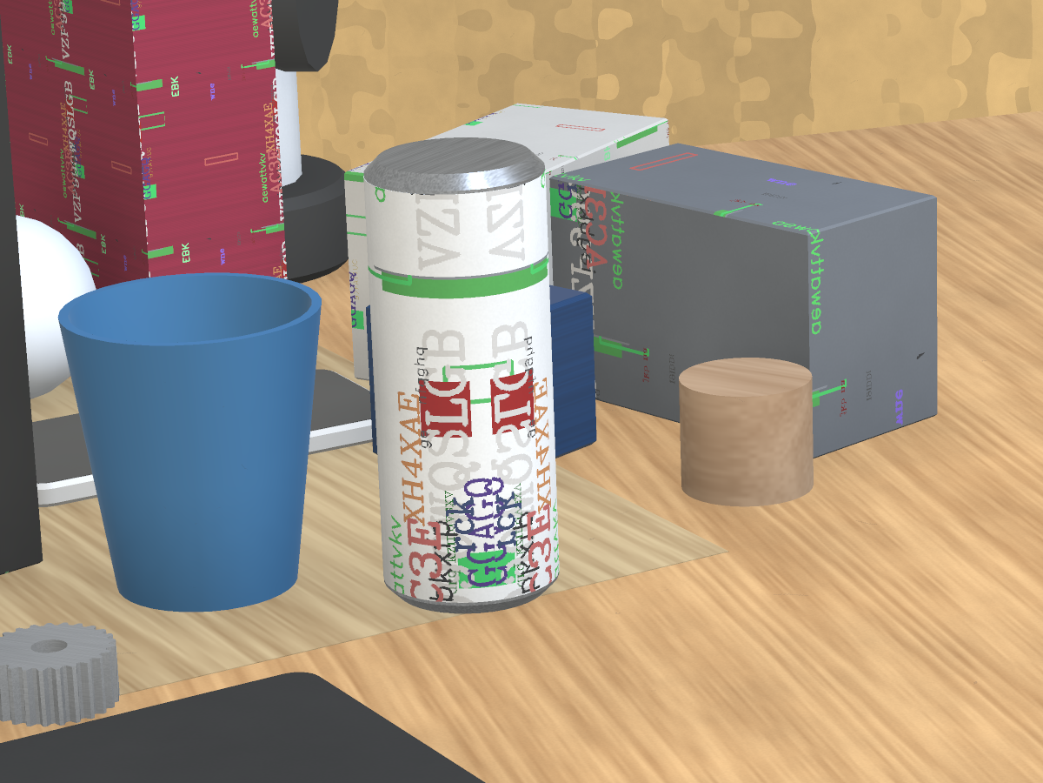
The estimated depth of the box at (754, 282) from the camera is 1236 mm.
Looking through the camera, the cup at (197, 431) is about 1094 mm away.
Looking through the camera, the gear at (56, 674) is about 1032 mm away.
The z-distance from the camera to the can at (462, 372) is 1083 mm.
Along the camera's viewing axis, point (432, 479) is 1094 mm out.
Between point (298, 223) and point (523, 441), the lens is nearest to point (523, 441).
From the viewpoint of this photo, point (20, 532) is 1157 mm away.
